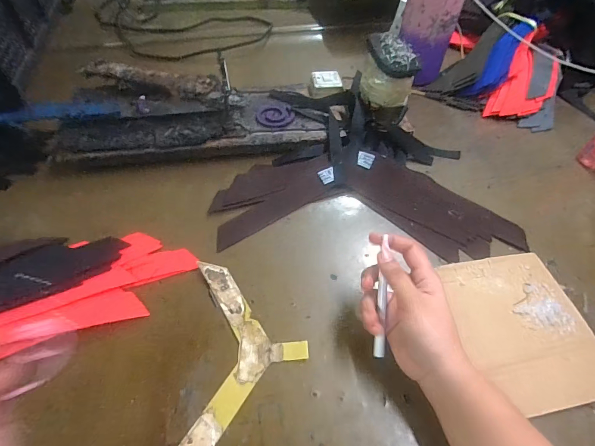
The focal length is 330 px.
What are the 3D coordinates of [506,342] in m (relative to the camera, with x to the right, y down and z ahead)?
(0.218, 0.124, 0.345)

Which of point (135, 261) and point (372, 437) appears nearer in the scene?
point (372, 437)

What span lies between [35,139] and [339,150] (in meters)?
0.473

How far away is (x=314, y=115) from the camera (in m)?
0.524

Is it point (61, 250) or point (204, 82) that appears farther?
point (204, 82)

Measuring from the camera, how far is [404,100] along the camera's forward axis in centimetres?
49.4

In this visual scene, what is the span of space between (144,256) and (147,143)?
17.8 centimetres

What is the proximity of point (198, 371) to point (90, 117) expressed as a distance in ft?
1.238

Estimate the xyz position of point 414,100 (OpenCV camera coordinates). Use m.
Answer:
(0.216, -0.227, 0.612)

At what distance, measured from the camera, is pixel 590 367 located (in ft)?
1.085

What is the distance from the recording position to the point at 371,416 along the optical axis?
302 mm

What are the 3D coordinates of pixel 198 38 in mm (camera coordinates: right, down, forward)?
(-223, -418, 751)

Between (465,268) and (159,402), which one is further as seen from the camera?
(465,268)

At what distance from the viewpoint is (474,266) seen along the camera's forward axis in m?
0.394

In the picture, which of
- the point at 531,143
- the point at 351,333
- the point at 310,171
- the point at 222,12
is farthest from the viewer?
the point at 222,12

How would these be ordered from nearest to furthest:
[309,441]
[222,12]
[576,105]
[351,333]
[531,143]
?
[309,441]
[351,333]
[531,143]
[576,105]
[222,12]

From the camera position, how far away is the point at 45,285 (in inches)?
13.73

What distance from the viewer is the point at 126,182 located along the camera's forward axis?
46.8 centimetres

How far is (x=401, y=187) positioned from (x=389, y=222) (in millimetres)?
59

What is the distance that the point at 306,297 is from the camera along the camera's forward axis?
1.216 feet

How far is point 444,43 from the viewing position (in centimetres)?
58.7

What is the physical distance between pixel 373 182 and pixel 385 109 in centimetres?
13.5

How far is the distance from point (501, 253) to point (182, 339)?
0.387 metres
